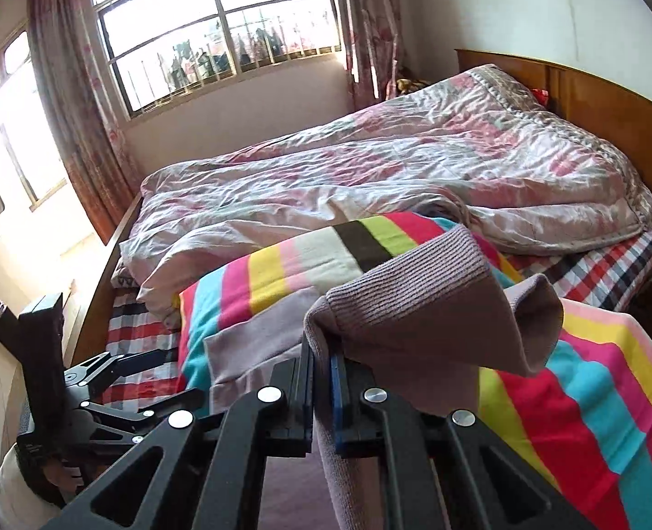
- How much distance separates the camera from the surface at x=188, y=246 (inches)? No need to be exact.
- 23in
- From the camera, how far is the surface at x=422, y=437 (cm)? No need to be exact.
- 6cm
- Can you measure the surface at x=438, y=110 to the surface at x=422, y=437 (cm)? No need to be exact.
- 146cm
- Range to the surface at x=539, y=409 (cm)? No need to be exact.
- 18cm
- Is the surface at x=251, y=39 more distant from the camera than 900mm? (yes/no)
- yes
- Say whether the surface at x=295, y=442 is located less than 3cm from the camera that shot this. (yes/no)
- no
